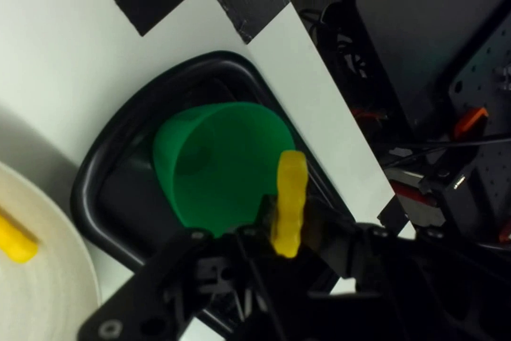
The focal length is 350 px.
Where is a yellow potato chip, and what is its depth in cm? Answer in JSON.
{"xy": [292, 182], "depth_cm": 15.1}
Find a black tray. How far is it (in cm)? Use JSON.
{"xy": [120, 194], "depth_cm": 24.1}
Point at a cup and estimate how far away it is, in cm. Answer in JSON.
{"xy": [227, 166], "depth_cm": 25.3}
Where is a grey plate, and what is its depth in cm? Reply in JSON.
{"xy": [28, 295], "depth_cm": 22.2}
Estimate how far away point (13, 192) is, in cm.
19.6
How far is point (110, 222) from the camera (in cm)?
22.5
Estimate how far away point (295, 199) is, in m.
0.151
